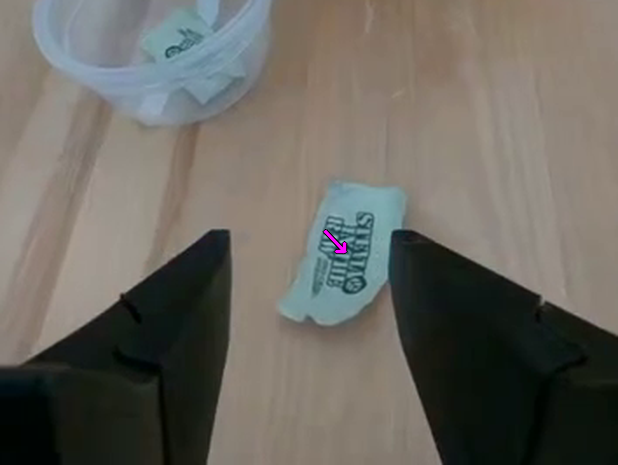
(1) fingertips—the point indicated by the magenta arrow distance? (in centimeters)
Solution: 9.7
